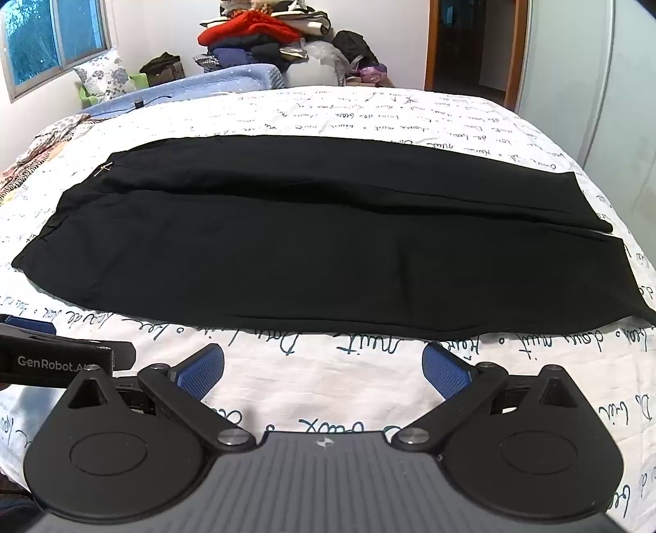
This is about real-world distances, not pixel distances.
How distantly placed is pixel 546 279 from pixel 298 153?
11.76 inches

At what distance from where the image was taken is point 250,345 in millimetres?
188

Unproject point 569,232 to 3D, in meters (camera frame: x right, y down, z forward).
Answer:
(0.256, -0.047, 0.249)

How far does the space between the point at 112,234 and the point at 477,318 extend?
0.36 metres

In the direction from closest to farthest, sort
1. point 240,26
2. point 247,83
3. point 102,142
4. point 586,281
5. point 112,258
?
1. point 586,281
2. point 112,258
3. point 102,142
4. point 247,83
5. point 240,26

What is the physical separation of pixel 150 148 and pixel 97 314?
35.4cm

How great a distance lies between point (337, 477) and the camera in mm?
46

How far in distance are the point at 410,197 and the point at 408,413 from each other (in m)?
0.20

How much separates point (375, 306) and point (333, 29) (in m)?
2.53

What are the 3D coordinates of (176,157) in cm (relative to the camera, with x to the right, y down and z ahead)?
(-21.9, -17.4, 38.6)

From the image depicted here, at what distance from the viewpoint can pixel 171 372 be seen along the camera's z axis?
88 mm

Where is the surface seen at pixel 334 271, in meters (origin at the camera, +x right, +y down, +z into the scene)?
(0.005, -0.004, 0.230)

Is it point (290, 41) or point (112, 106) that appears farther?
point (290, 41)

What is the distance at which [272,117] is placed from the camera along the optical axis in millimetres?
497

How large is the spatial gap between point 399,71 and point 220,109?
207.1 centimetres

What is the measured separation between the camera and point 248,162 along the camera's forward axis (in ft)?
1.09

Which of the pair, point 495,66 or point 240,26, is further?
point 495,66

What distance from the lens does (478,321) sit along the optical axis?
190 millimetres

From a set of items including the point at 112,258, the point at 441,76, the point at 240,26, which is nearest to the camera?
the point at 112,258

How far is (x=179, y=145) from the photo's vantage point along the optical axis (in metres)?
0.43

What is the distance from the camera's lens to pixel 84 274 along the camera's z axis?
0.773ft

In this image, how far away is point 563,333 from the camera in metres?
0.17

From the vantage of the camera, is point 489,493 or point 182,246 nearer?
point 489,493
